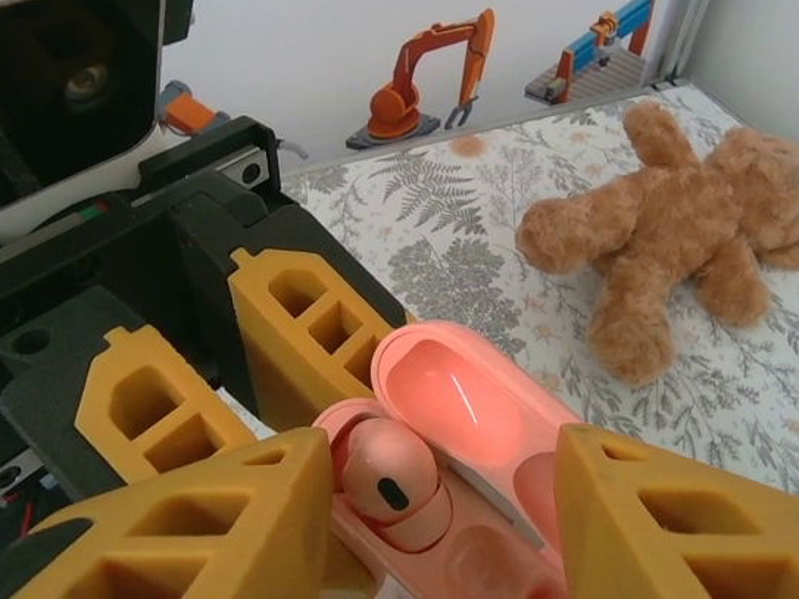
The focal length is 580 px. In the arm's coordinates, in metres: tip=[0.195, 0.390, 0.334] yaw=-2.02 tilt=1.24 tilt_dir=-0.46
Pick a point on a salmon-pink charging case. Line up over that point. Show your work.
Salmon-pink charging case: pixel (443, 381)
Going straight down, the gripper lands at: (442, 472)
Offset right in the picture ≈ -0.001 m
Offset up in the picture ≈ 0.015 m
Picture right, in the arm's axes = (cos(yaw), sin(yaw)) = (cos(-2.02), sin(-2.02)) = (-0.434, -0.901)
Picture up, in the arm's axes = (-sin(yaw), cos(yaw)) = (0.901, -0.434)
Move = offset right × picture right + offset up × picture up = -0.001 × (-0.434, -0.901) + 0.015 × (0.901, -0.434) = (0.014, -0.006) m
Target = tip + move = (0.195, 0.390) + (0.014, -0.006) = (0.209, 0.384) m
Distance to move = √(0.014² + (-0.006)²) = 0.015 m
Already lined up (within 0.02 m)? 0.015 < 0.02, so yes
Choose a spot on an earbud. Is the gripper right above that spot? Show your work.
Earbud: pixel (390, 481)
Going straight down, the gripper lands at: (442, 472)
Offset right in the picture ≈ -0.009 m
Offset up in the picture ≈ -0.002 m
Picture right, in the arm's axes = (cos(yaw), sin(yaw)) = (cos(-2.02), sin(-2.02)) = (-0.434, -0.901)
Picture up, in the arm's axes = (-sin(yaw), cos(yaw)) = (0.901, -0.434)
Move = offset right × picture right + offset up × picture up = -0.009 × (-0.434, -0.901) + (-0.002) × (0.901, -0.434) = (0.002, 0.009) m
Target = tip + move = (0.195, 0.390) + (0.002, 0.009) = (0.197, 0.399) m
Distance to move = √(0.002² + 0.009²) = 0.009 m
Lined up (within 0.02 m)? 0.009 < 0.02, so yes
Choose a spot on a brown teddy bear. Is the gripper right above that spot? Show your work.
Brown teddy bear: pixel (682, 217)
Going straight down, the gripper lands at: (442, 472)
Offset right in the picture ≈ 0.208 m
Offset up in the picture ≈ 0.315 m
Picture right, in the arm's axes = (cos(yaw), sin(yaw)) = (cos(-2.02), sin(-2.02)) = (-0.434, -0.901)
Picture up, in the arm's axes = (-sin(yaw), cos(yaw)) = (0.901, -0.434)
Move = offset right × picture right + offset up × picture up = 0.208 × (-0.434, -0.901) + 0.315 × (0.901, -0.434) = (0.194, -0.324) m
Target = tip + move = (0.195, 0.390) + (0.194, -0.324) = (0.389, 0.066) m
Distance to move = √(0.194² + (-0.324)²) = 0.378 m
Lined up (within 0.02 m)? 0.378 ≥ 0.02, so no
